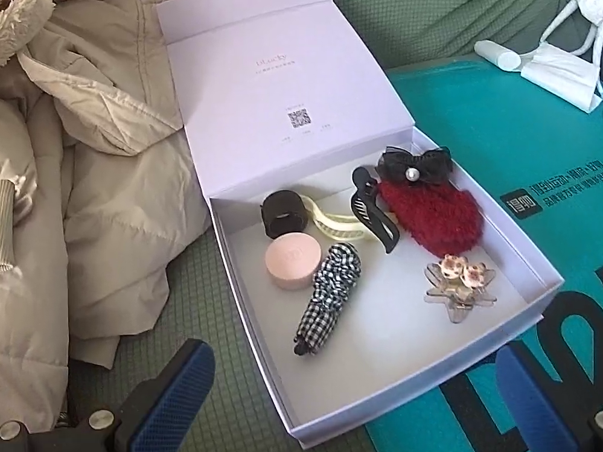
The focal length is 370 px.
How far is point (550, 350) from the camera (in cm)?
27.4
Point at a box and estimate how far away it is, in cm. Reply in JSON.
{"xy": [286, 99], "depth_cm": 36.1}
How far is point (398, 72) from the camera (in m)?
0.570
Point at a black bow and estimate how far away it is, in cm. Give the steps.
Position in the image: (433, 166)
Endpoints: (378, 164), (453, 165)
Apparent size = sqrt((453 - 378)^2 + (165 - 164)^2) = 75 px
Real size ≈ 6.6 cm
Distance = focal length * real size / apparent size = 370 * 6.6 / 75 = 32.6 cm
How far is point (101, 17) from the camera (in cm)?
29.4
